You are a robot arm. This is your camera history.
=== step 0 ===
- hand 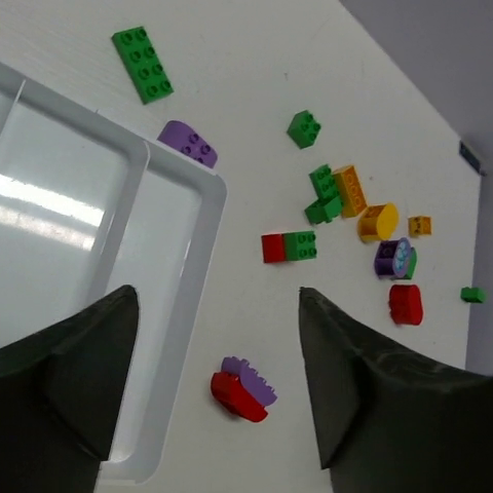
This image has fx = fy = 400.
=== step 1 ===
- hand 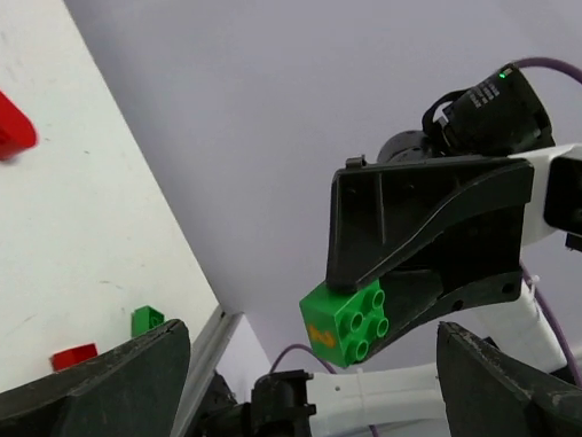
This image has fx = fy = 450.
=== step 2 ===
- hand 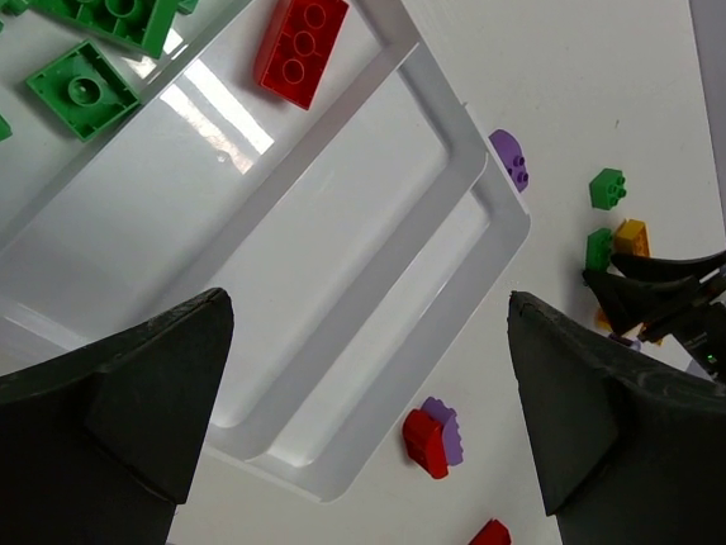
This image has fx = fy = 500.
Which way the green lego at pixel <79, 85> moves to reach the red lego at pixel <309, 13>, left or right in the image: right.
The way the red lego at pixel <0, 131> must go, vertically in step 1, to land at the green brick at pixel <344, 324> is down.
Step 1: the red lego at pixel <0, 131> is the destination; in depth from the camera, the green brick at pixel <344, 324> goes farther
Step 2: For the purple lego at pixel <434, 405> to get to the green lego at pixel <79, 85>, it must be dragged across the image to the left.
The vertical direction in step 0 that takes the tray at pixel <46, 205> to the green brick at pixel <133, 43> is up.
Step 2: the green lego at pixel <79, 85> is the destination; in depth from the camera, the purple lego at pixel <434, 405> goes closer
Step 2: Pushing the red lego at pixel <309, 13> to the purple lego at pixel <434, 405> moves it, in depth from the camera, farther
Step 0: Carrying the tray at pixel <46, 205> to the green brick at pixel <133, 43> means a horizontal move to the right in the frame.
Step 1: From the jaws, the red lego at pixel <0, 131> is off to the left as seen in the photo.
